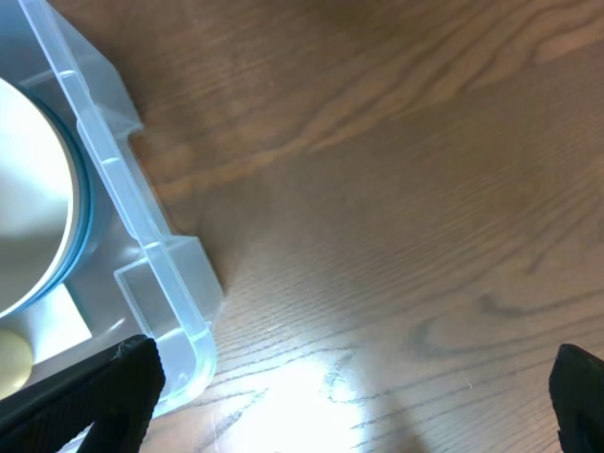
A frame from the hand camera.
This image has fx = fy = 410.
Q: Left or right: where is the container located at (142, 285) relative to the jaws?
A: My answer: left.
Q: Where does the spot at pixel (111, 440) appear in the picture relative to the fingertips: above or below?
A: In the picture, the spot at pixel (111, 440) is below the fingertips.
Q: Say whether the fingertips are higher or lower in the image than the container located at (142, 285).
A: In the image, the fingertips appear lower than the container located at (142, 285).
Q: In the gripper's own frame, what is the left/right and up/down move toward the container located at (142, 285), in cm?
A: Move the gripper 18cm left and 12cm down.
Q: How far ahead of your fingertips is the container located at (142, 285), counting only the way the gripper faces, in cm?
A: That'd be 22cm.
